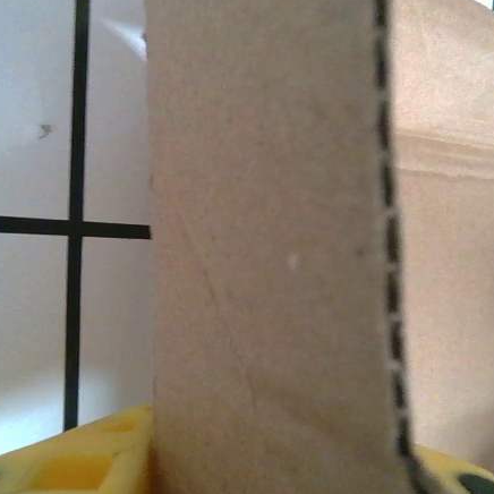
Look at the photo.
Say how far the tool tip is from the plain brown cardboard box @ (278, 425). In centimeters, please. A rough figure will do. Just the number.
4
